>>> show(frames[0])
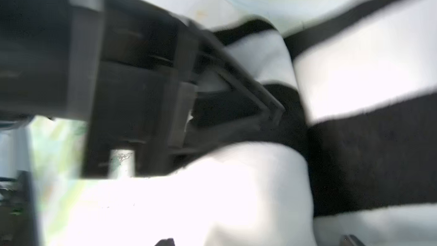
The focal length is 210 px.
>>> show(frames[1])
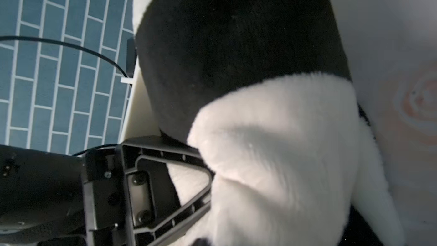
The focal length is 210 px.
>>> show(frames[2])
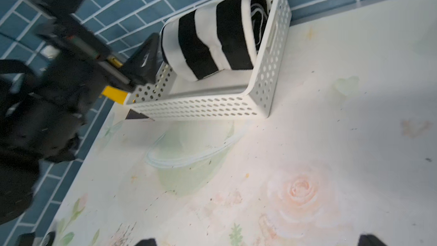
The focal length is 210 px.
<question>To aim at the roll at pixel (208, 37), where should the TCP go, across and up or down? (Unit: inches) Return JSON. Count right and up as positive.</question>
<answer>{"right_in": -3.3, "up_in": 1.7}</answer>
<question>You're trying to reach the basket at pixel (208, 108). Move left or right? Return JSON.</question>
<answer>{"estimate": "left"}</answer>
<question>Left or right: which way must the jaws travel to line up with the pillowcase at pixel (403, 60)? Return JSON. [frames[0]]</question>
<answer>{"estimate": "right"}</answer>
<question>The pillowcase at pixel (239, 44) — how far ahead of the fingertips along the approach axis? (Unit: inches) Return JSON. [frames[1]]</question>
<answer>{"estimate_in": 0.3}</answer>
